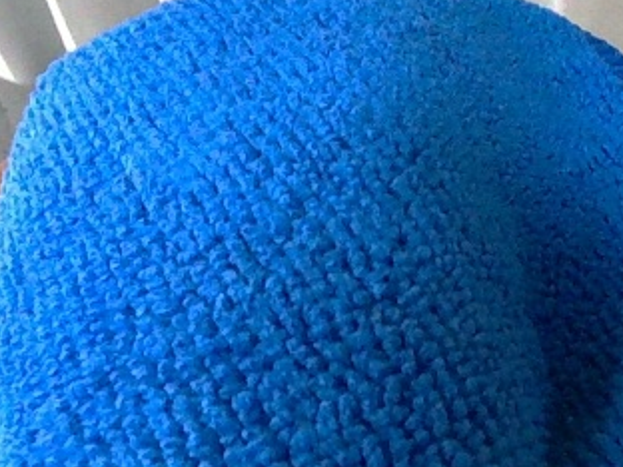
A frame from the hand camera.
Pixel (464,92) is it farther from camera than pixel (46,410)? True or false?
True

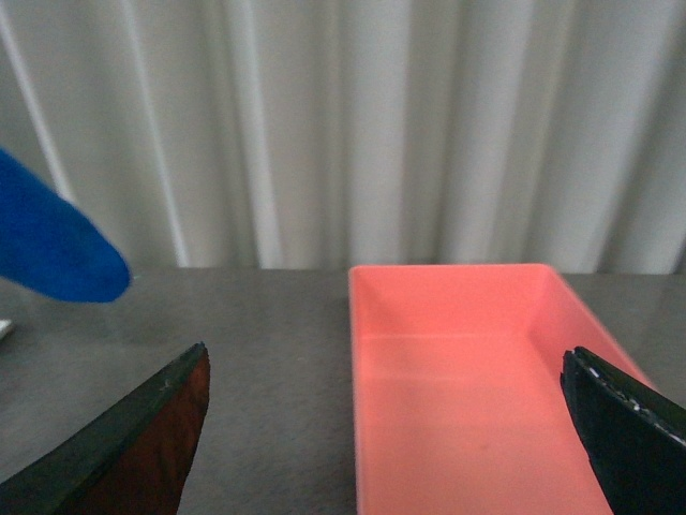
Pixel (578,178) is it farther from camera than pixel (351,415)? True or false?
True

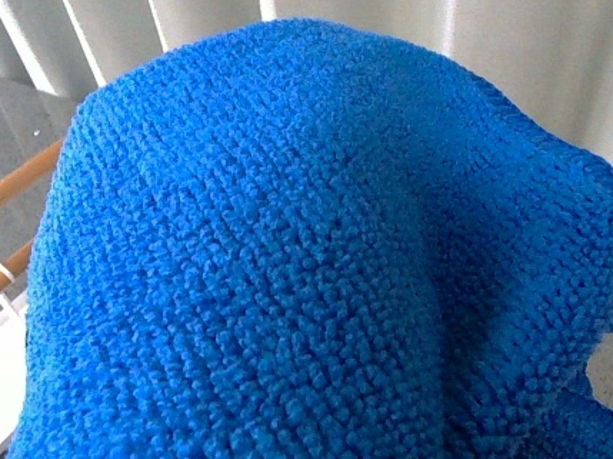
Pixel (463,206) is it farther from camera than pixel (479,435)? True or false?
True

